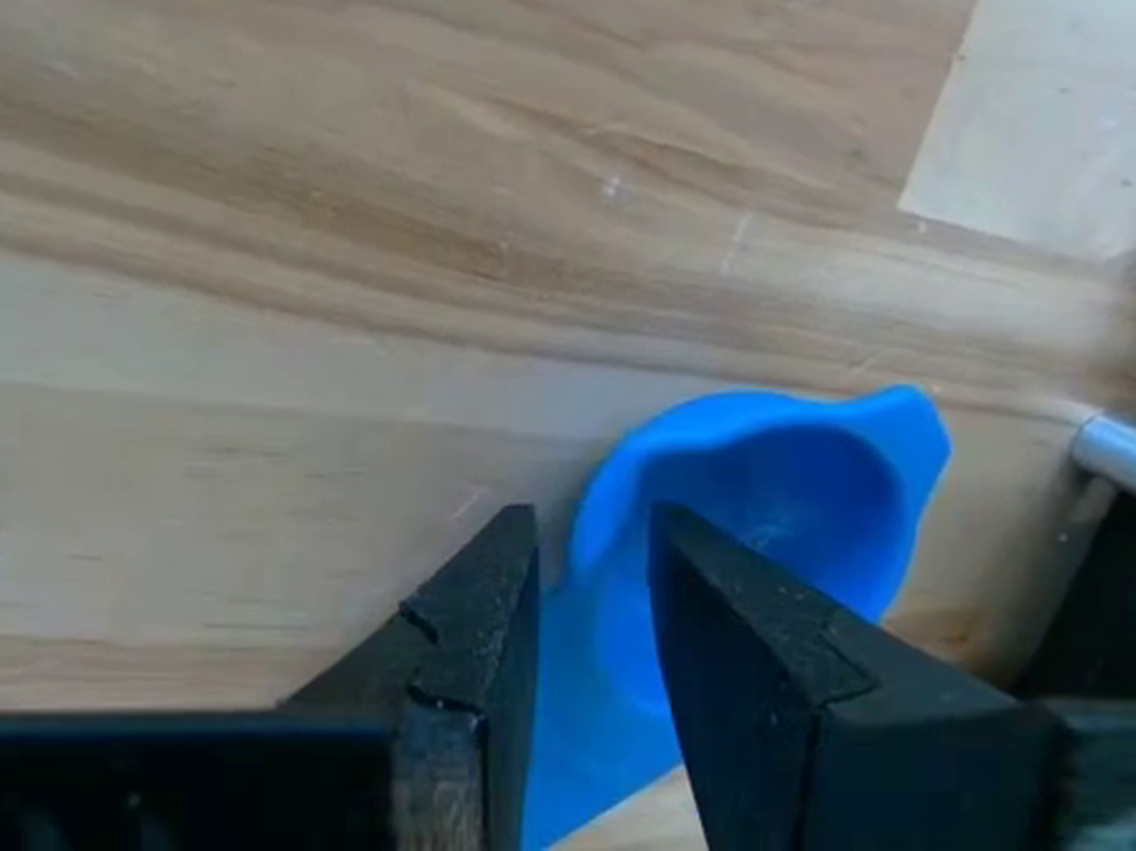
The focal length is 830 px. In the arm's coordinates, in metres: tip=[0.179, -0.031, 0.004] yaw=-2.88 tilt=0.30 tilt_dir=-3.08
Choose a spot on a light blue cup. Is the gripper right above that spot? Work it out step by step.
Light blue cup: pixel (809, 473)
Spot straight below the gripper: (550, 461)
Gap right in the picture ≈ 0.035 m
Gap up in the picture ≈ 0.001 m
Picture right, in the arm's axes = (cos(yaw), sin(yaw)) = (cos(-2.88), sin(-2.88)) = (-0.966, -0.259)
Picture up, in the arm's axes = (-sin(yaw), cos(yaw)) = (0.259, -0.966)
Move = gap right × picture right + gap up × picture up = 0.035 × (-0.966, -0.259) + 0.001 × (0.259, -0.966) = (-0.034, -0.010) m
Goal = tip + move = (0.179, -0.031) + (-0.034, -0.010) = (0.145, -0.041) m
Distance to move = √((-0.034)² + (-0.010)²) = 0.035 m
Lined up (within 0.02 m)? 0.035 ≥ 0.02, so no
